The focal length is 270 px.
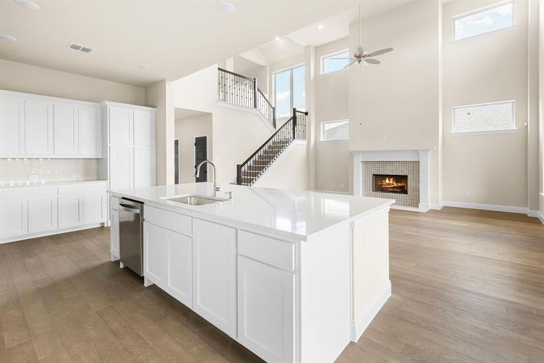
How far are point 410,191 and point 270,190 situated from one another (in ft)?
18.2

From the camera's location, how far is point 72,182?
5.30 metres

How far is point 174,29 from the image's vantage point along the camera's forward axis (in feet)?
12.6

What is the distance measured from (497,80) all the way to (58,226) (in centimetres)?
994

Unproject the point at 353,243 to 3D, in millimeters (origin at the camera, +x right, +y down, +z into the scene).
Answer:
(579, 441, 1938)

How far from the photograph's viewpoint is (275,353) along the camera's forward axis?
1.58m

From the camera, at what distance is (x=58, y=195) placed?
4.92 meters

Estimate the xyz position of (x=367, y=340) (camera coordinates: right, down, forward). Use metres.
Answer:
(0.69, 1.16, 1.98)

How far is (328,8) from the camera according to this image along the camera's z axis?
3336mm

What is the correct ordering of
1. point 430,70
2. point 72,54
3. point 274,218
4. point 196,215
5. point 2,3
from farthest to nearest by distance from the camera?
point 430,70
point 72,54
point 2,3
point 196,215
point 274,218

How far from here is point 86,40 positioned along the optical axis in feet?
13.4

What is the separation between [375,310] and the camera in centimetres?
230

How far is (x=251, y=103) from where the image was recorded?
9.18m

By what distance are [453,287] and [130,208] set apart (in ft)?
11.6

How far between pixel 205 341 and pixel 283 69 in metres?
11.1

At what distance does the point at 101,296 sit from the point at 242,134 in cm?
658

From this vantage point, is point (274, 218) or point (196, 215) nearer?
point (274, 218)

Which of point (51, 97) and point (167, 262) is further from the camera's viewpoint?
point (51, 97)

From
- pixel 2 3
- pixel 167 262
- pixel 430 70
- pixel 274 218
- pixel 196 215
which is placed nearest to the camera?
pixel 274 218

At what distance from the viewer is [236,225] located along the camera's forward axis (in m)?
1.76

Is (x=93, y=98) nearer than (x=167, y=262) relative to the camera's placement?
No

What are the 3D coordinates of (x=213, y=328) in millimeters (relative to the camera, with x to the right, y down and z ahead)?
(-467, 1160, 2156)

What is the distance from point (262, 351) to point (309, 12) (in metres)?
3.65
